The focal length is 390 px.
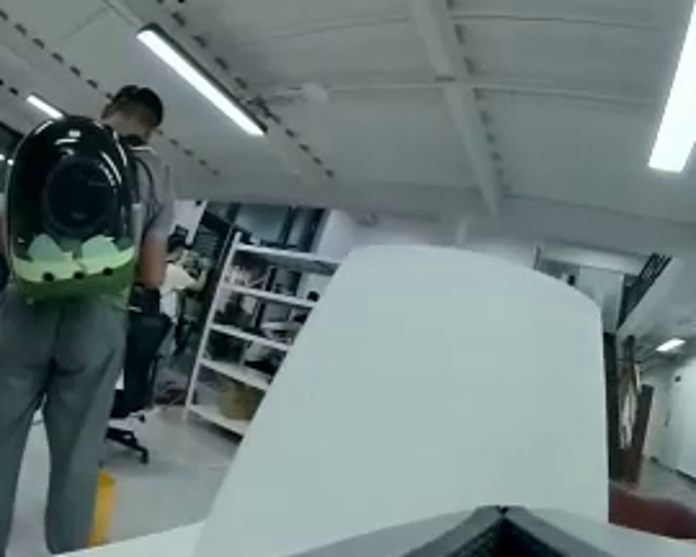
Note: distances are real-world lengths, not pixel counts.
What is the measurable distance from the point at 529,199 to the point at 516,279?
12.077 feet

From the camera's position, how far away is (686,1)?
1106 mm

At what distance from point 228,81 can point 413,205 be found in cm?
204.4

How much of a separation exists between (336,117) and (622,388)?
18.341 ft

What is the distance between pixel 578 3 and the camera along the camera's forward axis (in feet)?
4.819

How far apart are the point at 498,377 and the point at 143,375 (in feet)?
9.580

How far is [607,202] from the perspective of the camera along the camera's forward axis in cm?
284.5

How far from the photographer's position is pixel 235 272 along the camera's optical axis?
4.413 metres

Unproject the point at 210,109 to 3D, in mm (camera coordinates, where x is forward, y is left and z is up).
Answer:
(3920, 1419, 1647)

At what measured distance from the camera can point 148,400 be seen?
8.800ft

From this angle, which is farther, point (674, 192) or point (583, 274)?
point (583, 274)

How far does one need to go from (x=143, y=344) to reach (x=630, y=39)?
10.992 feet

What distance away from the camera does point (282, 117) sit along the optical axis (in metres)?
3.714

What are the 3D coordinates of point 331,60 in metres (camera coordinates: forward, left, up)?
(2.713, 0.191, 1.539)

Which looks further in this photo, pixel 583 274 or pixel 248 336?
pixel 583 274

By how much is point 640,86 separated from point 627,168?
862 millimetres

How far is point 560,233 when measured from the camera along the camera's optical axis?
10.317 feet

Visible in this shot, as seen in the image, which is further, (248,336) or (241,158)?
(241,158)

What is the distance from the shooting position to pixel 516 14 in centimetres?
171.3

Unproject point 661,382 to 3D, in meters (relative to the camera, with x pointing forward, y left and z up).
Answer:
(4.383, -4.621, -1.560)

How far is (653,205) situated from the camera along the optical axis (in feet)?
8.388

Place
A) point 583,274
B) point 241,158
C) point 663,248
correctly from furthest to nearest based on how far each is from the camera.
point 583,274
point 241,158
point 663,248

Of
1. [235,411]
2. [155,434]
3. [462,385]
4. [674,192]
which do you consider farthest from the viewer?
[235,411]
